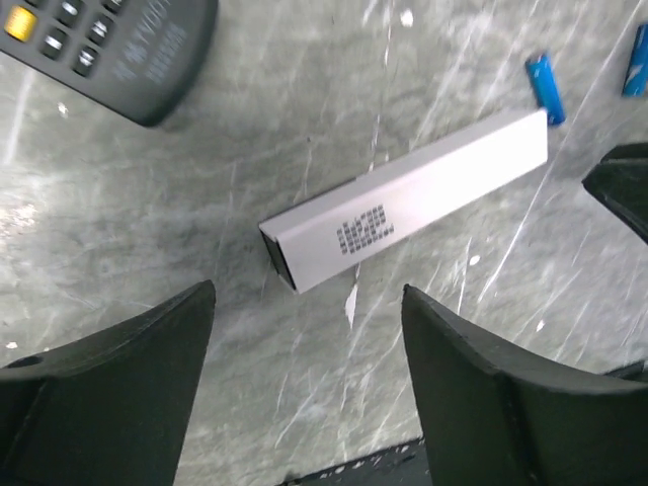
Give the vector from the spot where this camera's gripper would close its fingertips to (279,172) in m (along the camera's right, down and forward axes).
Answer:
(-0.013, -0.049, 0.023)

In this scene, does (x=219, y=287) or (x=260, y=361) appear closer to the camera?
(x=219, y=287)

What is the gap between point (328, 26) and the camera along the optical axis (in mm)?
161

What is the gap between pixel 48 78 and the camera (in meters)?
0.127

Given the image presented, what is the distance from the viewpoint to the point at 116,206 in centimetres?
14.8

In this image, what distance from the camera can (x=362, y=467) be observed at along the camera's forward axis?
0.262 meters

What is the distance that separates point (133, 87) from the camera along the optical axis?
11.7cm

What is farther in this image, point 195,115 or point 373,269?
point 373,269

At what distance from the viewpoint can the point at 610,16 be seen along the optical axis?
229 millimetres

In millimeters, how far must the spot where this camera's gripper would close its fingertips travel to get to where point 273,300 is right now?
47

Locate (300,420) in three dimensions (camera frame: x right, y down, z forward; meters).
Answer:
(-0.013, 0.100, 0.225)

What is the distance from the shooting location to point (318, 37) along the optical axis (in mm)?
161

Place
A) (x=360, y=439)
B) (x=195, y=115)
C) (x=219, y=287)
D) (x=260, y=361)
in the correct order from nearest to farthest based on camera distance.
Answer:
(x=195, y=115), (x=219, y=287), (x=260, y=361), (x=360, y=439)

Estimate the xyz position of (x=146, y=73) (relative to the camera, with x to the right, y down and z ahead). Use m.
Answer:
(-0.053, -0.051, 0.117)

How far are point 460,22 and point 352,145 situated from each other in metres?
0.079

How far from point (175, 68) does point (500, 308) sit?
0.248 m

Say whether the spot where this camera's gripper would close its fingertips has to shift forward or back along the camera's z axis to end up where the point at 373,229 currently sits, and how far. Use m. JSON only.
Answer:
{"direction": "forward", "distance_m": 0.023}

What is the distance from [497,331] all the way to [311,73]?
21.9 cm

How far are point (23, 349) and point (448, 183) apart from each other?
0.619 feet

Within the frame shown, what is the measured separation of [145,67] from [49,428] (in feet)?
0.325

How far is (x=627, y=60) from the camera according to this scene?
248 mm

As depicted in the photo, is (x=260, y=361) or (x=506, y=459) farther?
(x=260, y=361)

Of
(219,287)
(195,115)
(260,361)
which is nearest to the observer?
(195,115)

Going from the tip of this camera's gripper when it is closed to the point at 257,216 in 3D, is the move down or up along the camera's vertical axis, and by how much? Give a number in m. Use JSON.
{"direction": "up", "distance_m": 0.031}

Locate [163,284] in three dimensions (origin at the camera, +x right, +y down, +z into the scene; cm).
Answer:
(-6.7, 1.6, 16.6)

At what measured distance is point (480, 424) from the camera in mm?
75

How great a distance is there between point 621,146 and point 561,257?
115 mm
